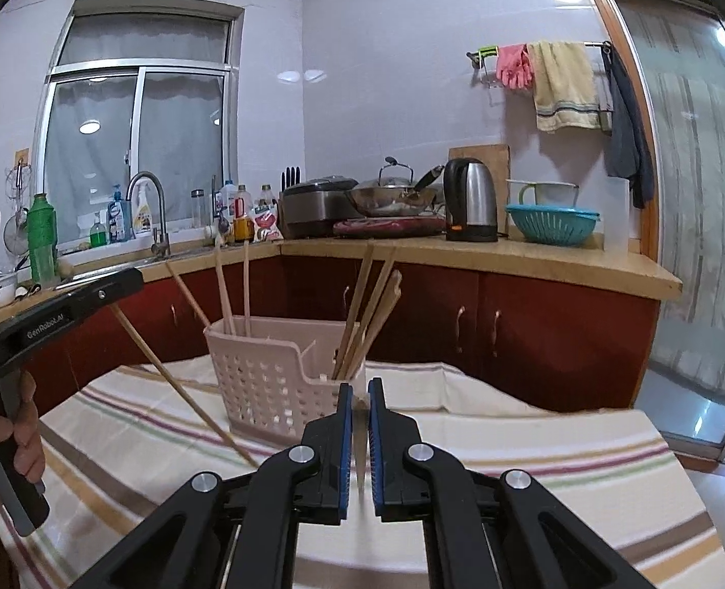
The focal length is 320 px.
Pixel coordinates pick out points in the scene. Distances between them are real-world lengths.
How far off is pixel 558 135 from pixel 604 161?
0.627 feet

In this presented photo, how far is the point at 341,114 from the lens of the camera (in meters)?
1.519

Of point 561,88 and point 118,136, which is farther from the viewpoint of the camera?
point 118,136

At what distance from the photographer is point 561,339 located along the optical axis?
51.8cm

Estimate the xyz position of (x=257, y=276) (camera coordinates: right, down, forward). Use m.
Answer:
(-0.358, -0.065, 1.035)

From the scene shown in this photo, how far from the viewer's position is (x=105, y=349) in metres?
0.655

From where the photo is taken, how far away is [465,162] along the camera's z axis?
745 mm

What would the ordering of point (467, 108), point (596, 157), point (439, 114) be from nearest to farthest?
1. point (596, 157)
2. point (467, 108)
3. point (439, 114)

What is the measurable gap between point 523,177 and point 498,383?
0.787 meters

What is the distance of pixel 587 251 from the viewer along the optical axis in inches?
25.89

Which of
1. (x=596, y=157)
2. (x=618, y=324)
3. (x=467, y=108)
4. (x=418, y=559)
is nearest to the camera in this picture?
(x=418, y=559)

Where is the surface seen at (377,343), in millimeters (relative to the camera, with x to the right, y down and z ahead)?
(40, 134, 853)

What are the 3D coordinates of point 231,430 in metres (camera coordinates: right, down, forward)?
(-0.177, 0.182, 0.368)

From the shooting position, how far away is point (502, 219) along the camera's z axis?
103.3 centimetres

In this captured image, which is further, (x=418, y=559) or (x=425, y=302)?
(x=425, y=302)

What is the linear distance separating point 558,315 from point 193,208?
62.74 inches

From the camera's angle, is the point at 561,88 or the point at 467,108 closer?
the point at 561,88

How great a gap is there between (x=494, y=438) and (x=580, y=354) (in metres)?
0.310

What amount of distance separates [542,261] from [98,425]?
2.704 ft

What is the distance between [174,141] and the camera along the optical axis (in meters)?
1.341

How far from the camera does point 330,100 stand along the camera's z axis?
1553mm

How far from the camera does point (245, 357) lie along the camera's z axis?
1.040 ft

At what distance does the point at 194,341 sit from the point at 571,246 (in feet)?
3.812
